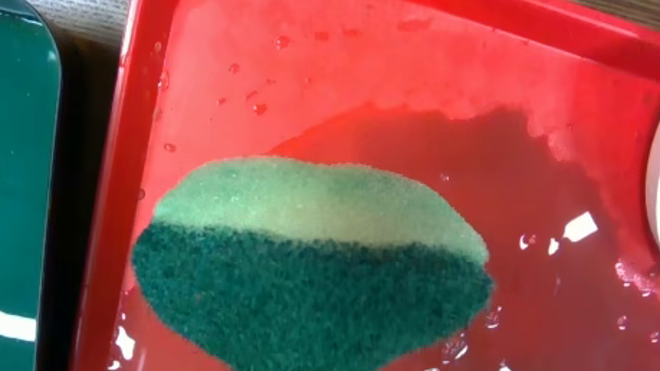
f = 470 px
Compare point [639, 108] with point [20, 82]: which one is closer to the camera? point [20, 82]
Looking at this photo, would you say point [262, 88] is nearer to the camera than point [512, 243]? Yes or no? yes
What's the length of the vector from point [176, 168] to point [495, 40]? ~14.9 cm
